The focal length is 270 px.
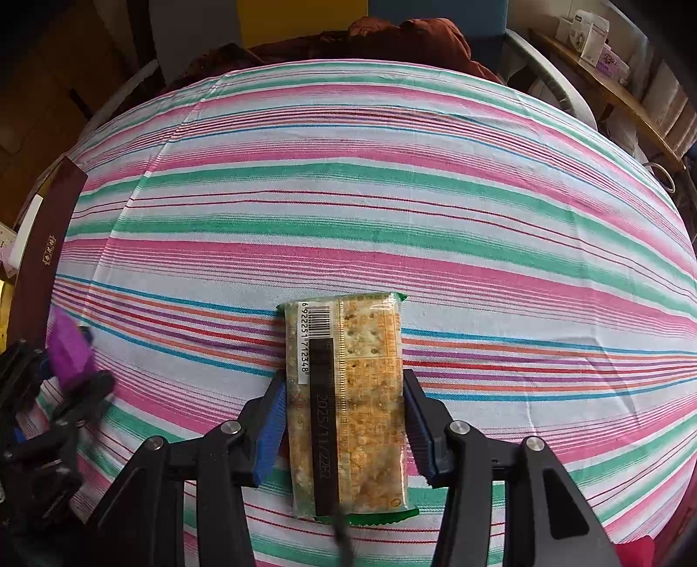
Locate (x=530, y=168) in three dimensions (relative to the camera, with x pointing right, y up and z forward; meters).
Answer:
(0.138, 0.097, 0.144)

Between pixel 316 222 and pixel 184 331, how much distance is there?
9.6 cm

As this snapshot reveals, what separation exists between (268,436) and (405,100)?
9.47 inches

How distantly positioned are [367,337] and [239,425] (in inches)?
2.42

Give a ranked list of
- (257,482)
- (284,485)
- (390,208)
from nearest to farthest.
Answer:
(257,482) < (284,485) < (390,208)

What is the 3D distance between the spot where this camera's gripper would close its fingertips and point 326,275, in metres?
0.05

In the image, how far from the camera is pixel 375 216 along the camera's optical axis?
13.9 centimetres

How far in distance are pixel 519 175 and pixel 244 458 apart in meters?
0.21

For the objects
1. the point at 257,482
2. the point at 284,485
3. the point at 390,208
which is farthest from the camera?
the point at 390,208

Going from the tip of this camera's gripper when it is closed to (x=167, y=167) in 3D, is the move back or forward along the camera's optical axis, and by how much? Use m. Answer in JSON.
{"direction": "forward", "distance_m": 0.047}

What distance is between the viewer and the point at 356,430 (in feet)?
0.33

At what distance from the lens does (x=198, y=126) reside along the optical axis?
18.9cm

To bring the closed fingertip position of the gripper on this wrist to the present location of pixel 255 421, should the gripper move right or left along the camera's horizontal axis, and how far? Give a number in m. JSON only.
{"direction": "left", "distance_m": 0.031}

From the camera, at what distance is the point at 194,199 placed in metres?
0.16

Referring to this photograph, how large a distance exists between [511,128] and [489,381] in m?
0.20

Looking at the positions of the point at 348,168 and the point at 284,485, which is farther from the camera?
the point at 348,168

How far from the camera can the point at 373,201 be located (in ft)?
0.47

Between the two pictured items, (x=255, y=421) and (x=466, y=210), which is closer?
(x=255, y=421)

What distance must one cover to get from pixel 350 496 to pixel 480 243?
0.457ft

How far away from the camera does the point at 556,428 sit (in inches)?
3.79

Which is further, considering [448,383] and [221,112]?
[221,112]

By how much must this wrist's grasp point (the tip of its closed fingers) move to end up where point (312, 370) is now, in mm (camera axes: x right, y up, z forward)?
(-14, 7, -21)

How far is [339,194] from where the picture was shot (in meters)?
0.14

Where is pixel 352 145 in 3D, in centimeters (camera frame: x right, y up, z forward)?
(0.6, 10.3, 15.7)

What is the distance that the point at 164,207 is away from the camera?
6.29 inches

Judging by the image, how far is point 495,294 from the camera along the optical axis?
0.397 feet

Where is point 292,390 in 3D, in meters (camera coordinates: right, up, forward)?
(-0.021, -0.038, 0.106)
